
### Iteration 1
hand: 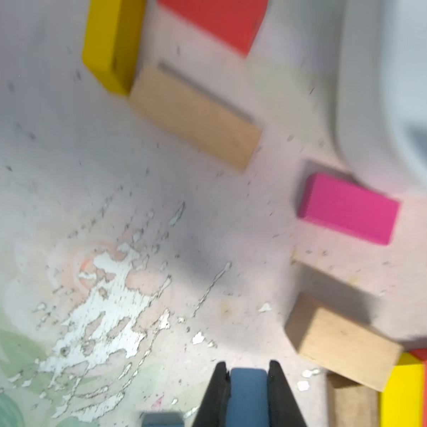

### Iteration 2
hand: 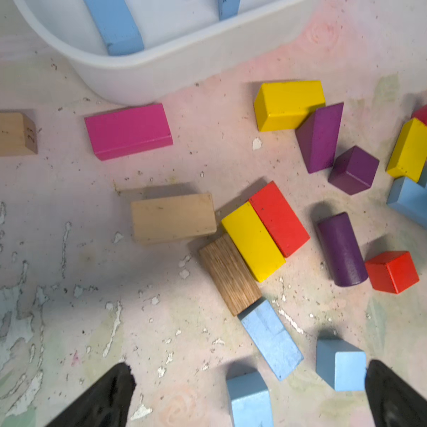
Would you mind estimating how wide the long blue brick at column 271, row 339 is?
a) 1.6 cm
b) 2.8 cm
b
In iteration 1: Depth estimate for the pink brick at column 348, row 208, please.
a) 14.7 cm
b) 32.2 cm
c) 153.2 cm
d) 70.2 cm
a
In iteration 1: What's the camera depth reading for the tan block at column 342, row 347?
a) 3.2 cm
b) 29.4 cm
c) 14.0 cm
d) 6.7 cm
c
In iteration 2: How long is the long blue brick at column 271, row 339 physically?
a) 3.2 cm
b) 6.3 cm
b
